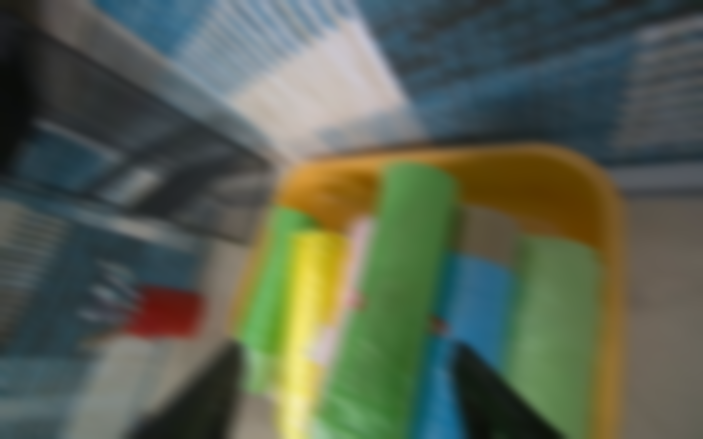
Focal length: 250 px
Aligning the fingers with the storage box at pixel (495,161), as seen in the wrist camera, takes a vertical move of 3.7 centimeters up.
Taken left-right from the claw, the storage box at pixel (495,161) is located 11.8 centimeters to the right.
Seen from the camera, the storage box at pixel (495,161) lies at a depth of 19.9 centimeters.
